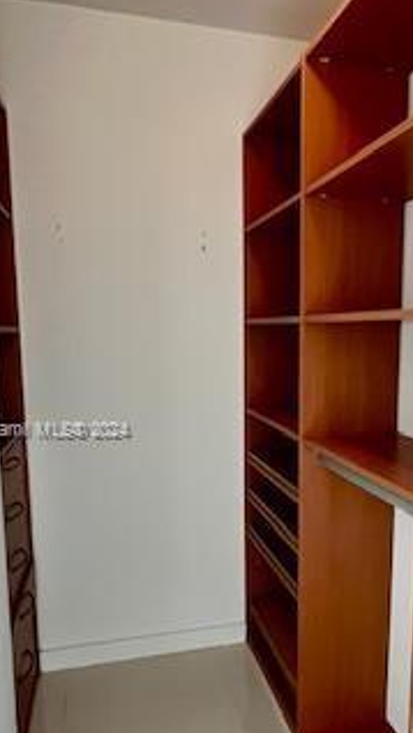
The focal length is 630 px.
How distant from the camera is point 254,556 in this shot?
2674mm

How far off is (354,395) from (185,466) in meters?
0.98

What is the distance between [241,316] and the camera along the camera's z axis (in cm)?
266

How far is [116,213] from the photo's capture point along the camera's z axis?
255 centimetres

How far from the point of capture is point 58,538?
2556 millimetres

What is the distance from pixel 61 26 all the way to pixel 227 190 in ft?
2.61

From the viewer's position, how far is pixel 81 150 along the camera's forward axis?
2515 mm

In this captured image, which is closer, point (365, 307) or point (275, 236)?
point (365, 307)

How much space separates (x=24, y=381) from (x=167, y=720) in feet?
4.51

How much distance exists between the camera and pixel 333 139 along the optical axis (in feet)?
6.06

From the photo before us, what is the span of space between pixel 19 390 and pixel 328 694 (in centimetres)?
158

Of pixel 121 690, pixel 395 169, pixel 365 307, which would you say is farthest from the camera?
pixel 121 690

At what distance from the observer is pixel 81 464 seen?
8.46 feet

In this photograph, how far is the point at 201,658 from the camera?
102 inches

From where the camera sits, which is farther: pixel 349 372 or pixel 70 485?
pixel 70 485

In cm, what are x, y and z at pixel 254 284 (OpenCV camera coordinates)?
(21, -33, 264)

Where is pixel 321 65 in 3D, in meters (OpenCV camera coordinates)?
(0.34, -0.85, 1.86)

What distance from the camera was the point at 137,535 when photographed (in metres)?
2.62

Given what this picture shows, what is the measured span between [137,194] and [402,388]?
1311 millimetres

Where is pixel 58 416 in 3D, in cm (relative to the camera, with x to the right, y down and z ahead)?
(-57, 21, 255)

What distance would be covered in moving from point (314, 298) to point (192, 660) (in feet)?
5.48

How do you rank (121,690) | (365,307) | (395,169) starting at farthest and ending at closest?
(121,690), (365,307), (395,169)

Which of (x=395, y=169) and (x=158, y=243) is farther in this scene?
(x=158, y=243)
